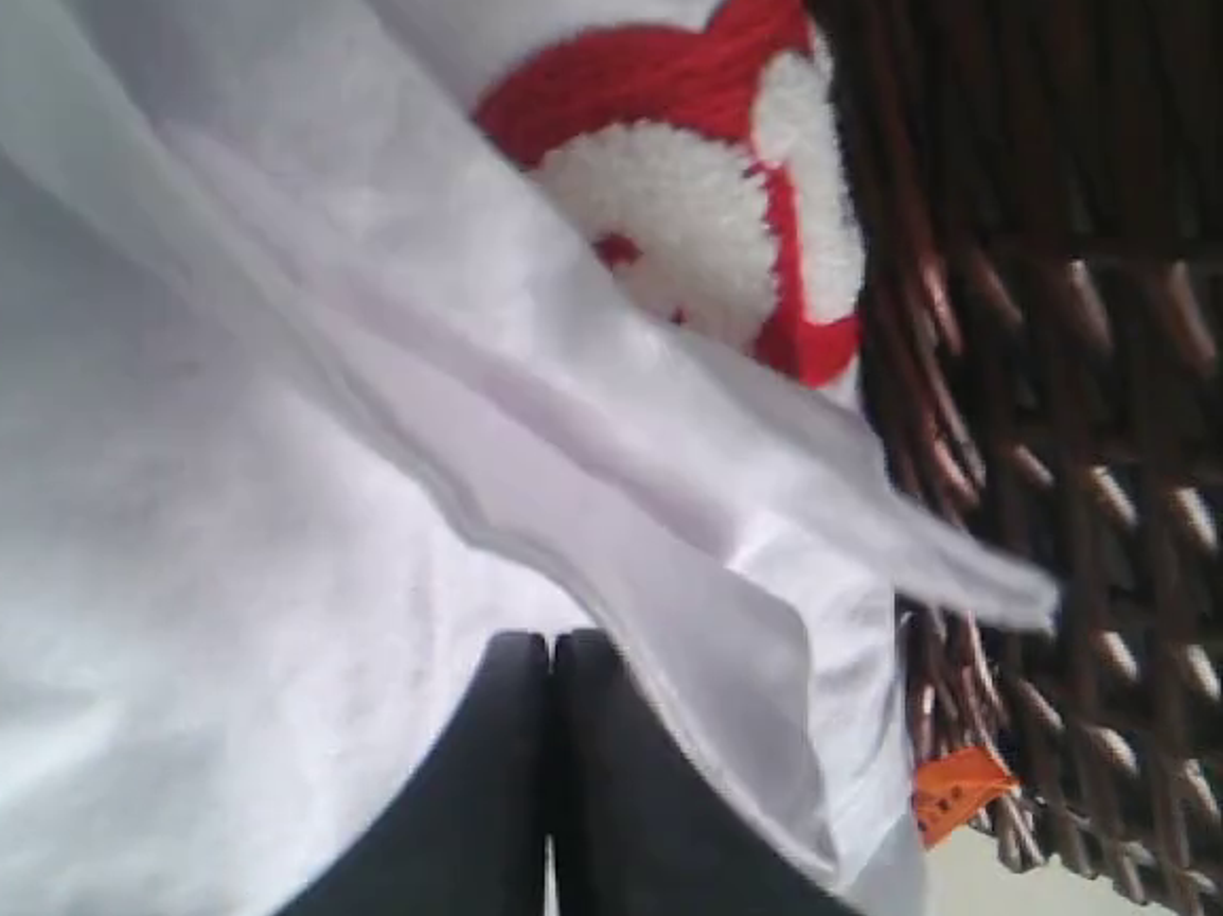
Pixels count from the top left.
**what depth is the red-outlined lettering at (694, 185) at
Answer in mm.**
157 millimeters

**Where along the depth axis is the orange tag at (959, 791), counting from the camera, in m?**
0.241 meters

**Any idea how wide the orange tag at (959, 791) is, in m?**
0.016 meters

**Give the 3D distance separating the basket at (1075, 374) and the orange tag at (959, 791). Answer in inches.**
4.3 inches

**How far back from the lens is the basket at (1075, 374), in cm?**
18.2 centimeters

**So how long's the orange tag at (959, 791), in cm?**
2.4 centimeters

